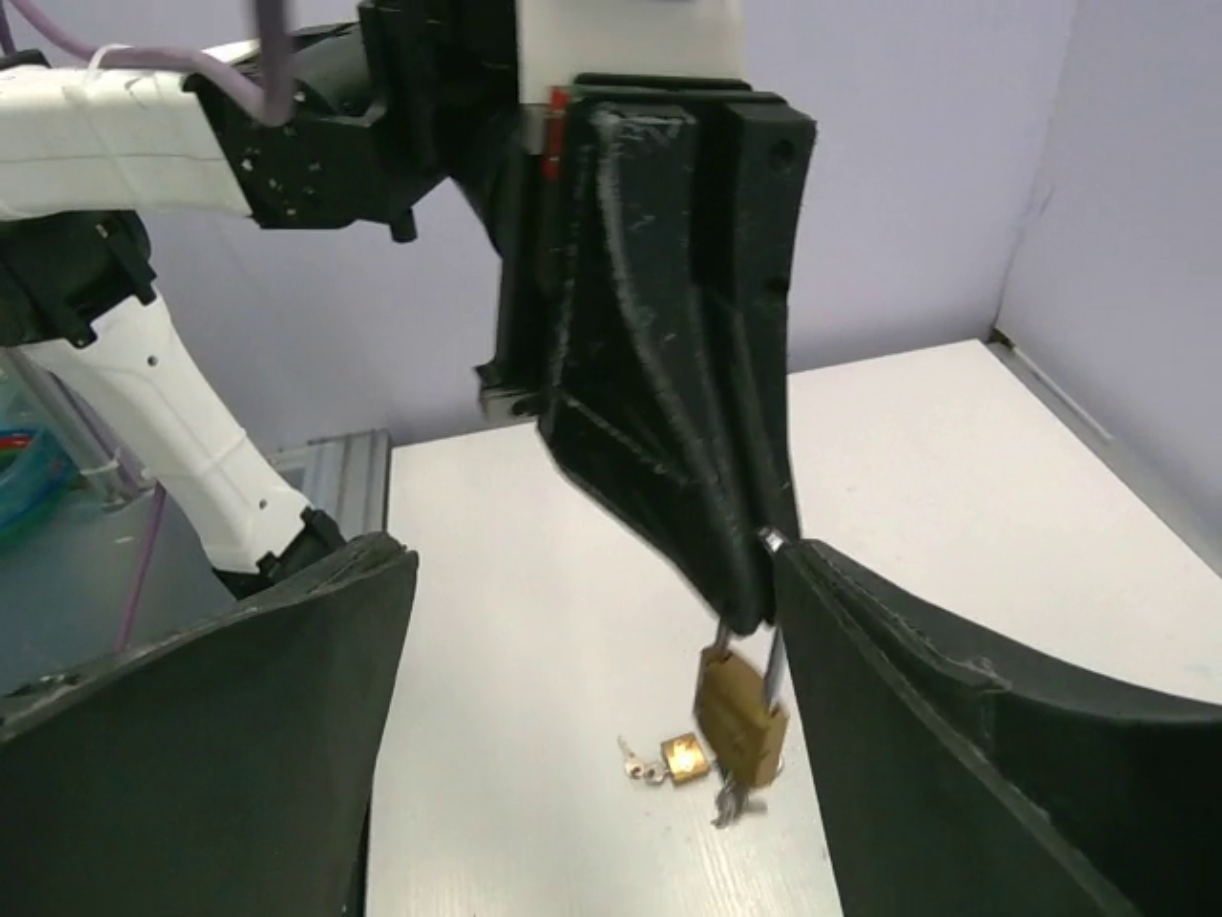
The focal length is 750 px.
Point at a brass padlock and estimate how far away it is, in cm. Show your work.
Position in the image: (745, 725)
Edge pixels: (741, 658), (741, 786)
Span in the image = 786 - 658 = 128 px
Real span ≈ 3.5 cm
Depth = focal length * real span / span in the image = 750 * 3.5 / 128 = 20.5 cm
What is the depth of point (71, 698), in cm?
6.3
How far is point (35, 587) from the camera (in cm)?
72.6
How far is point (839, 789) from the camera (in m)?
0.110
